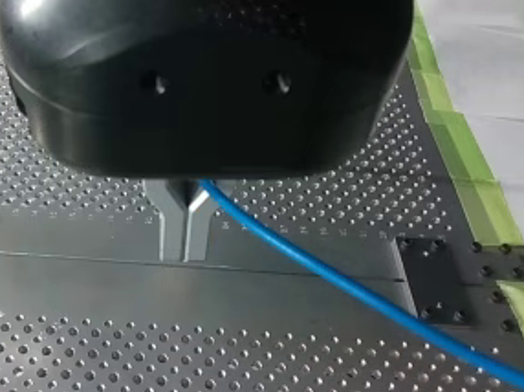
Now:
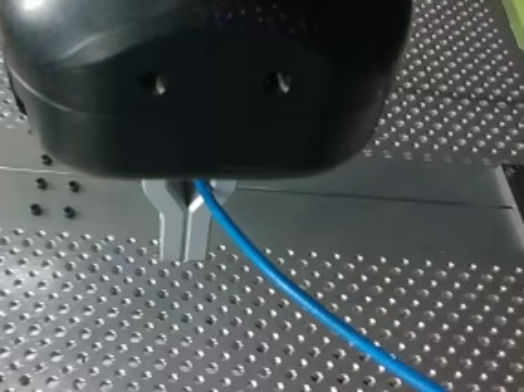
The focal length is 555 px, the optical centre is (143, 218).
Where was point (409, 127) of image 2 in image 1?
[309, 201]
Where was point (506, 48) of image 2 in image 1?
[414, 122]
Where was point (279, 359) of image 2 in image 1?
out of view
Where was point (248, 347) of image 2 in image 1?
out of view
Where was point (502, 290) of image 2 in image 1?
[388, 366]
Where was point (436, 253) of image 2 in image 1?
[323, 328]
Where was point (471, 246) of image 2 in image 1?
[359, 320]
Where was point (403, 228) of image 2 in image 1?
[293, 302]
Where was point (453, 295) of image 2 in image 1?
[336, 372]
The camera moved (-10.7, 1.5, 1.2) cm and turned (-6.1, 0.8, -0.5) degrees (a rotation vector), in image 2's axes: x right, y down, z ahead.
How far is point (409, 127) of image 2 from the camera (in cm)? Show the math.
Match in image 1: (309, 201)
Lens distortion: small
Corrected for the turn = (309, 201) rotated by (6.1, -0.8, 0.5) degrees = (302, 143)
Disparity in x = 302 - 409 = -107 px
Pixels from centre = 302 - 143 = 159 px
Depth = (focal length * move right - pixels from centre * move ahead) / disparity = (555 * (-10.7) - 159 * 1.2) / (-107) = (-5938.5 - 190.8) / (-107) = -6129.3 / (-107) = 57.3 cm
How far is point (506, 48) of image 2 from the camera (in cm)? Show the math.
Match in image 1: (414, 122)
Lens distortion: small
Corrected for the turn = (414, 122) rotated by (6.1, -0.8, 0.5) degrees = (412, 63)
Disparity in x = 412 - 506 = -94 px
Pixels from centre = 412 - 143 = 269 px
Depth = (focal length * move right - pixels from centre * move ahead) / disparity = (555 * (-10.7) - 269 * 1.2) / (-94) = (-5938.5 - 322.8) / (-94) = -6261.3 / (-94) = 66.6 cm
